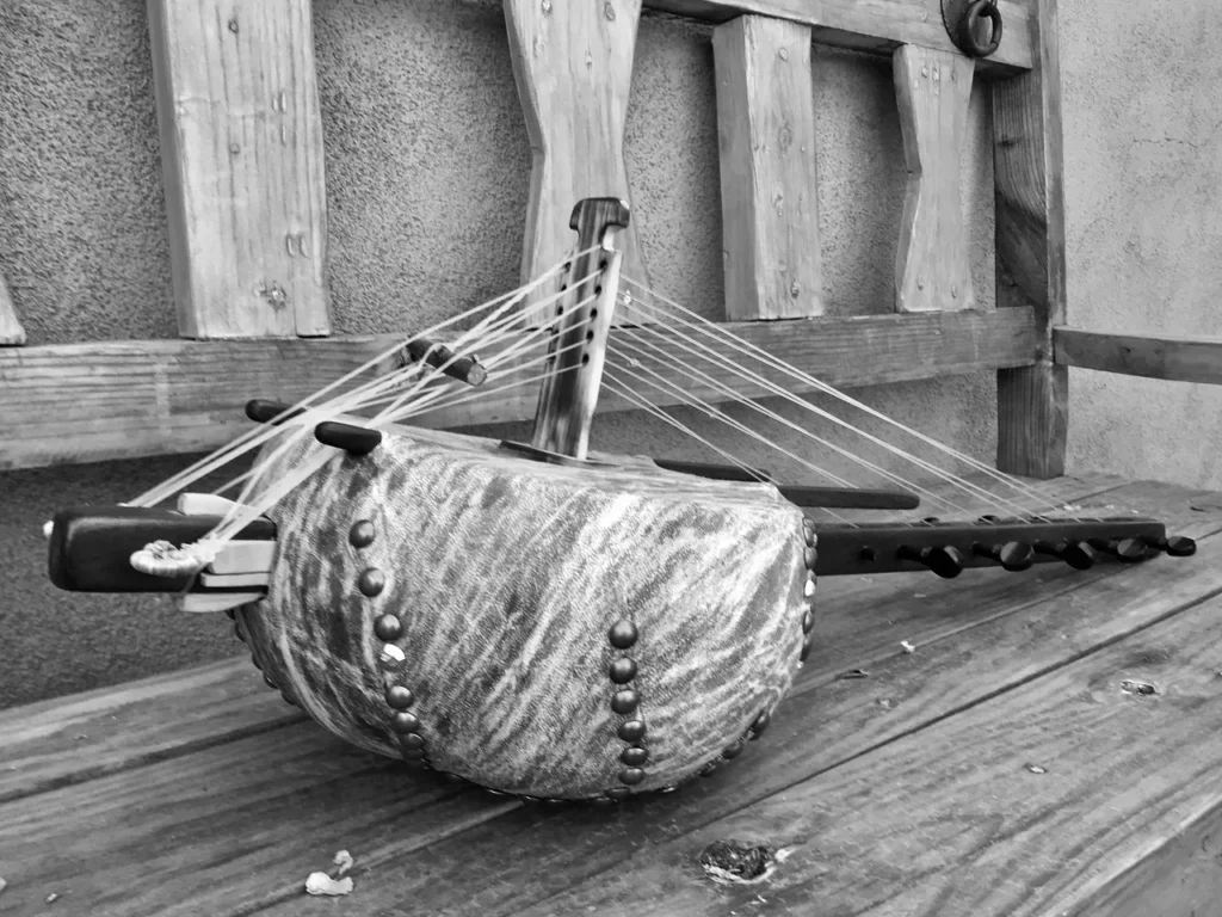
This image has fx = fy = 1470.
Checking the stringed instrument @ x=553, y=541 against the wooden plank @ x=769, y=170, the farther from the camera turns out to be the wooden plank.
The depth at the wood knot @ x=739, y=861 is 0.70 m.
The z-distance from the camera to the spot at x=683, y=633 is 0.68 m.
